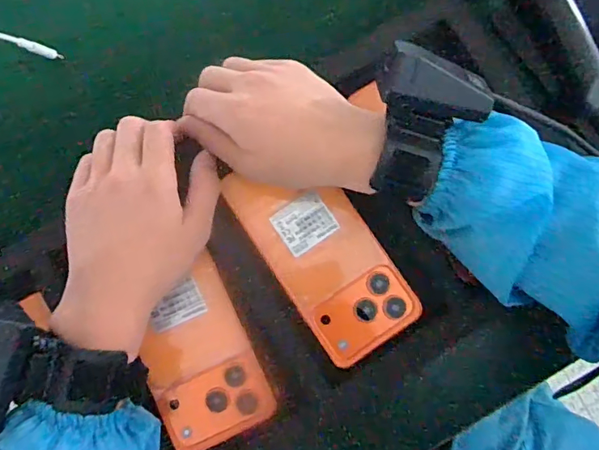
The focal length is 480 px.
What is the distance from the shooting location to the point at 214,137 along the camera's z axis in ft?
1.034

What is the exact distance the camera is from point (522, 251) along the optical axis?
0.942ft

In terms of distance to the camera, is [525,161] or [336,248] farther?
[336,248]

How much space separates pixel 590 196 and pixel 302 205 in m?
0.184

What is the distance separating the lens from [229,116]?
30.8 centimetres

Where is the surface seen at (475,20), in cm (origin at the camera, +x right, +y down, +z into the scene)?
(13.7, -15.9, 37.0)

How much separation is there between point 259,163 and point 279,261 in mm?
74

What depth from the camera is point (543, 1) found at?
1.128ft

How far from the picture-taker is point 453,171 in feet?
0.950

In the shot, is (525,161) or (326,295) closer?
(525,161)

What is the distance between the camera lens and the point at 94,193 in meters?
0.303

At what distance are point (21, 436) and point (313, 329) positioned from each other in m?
0.185

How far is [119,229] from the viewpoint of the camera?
0.292 m

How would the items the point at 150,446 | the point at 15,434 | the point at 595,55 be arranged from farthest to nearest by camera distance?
1. the point at 595,55
2. the point at 150,446
3. the point at 15,434

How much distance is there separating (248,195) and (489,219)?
168 millimetres

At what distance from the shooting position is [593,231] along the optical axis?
0.907 feet

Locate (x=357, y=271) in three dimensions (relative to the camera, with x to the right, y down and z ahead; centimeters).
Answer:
(4.2, 3.4, 34.4)

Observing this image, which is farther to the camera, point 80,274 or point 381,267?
point 381,267

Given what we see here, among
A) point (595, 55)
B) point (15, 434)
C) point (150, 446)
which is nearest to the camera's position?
point (15, 434)

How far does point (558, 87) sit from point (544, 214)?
139 millimetres

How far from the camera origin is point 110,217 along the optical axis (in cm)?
29.3

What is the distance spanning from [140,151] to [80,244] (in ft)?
0.231

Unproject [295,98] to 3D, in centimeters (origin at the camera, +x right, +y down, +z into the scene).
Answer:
(-0.2, -8.1, 30.6)
